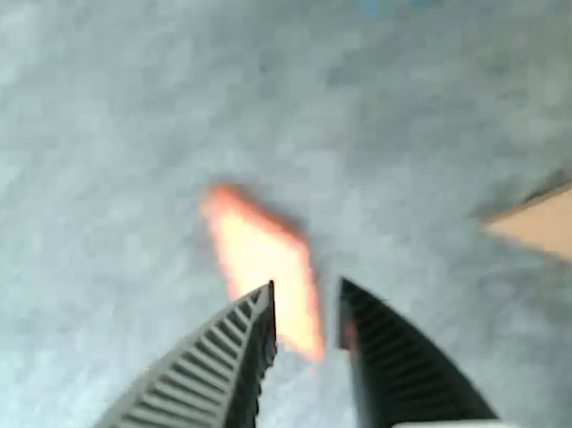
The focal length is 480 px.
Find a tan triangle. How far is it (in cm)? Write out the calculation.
Location: (558, 223)
Opposite edges: (547, 252), (570, 186)
Apparent span = √((570 − 547)² + (252 − 186)²) = 70 px
Physical span ≈ 2.3 cm
Distance = focal length × physical span / apparent span = 480 × 2.3 / 70 = 15.8 cm
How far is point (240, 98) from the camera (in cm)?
13.8
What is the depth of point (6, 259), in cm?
15.4
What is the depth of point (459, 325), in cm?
16.9
